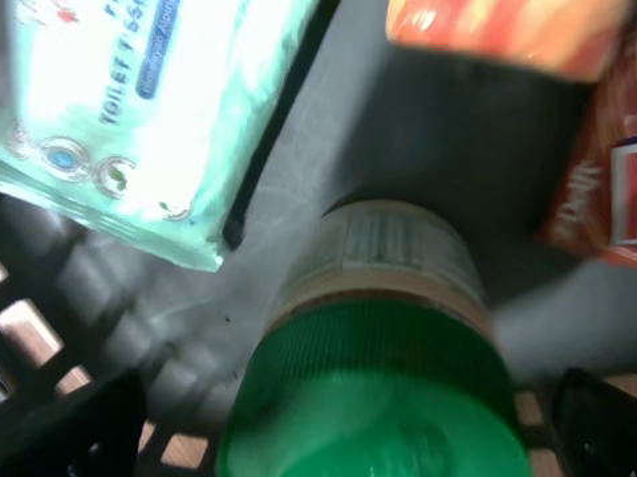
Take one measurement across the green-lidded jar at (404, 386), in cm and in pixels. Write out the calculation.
True span ≈ 5.6 cm
Edge pixels: (242, 386), (511, 386)
Span in the image = 511 − 242 = 269 px
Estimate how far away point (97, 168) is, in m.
0.125
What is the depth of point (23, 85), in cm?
11.4
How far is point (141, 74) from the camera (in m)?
0.113
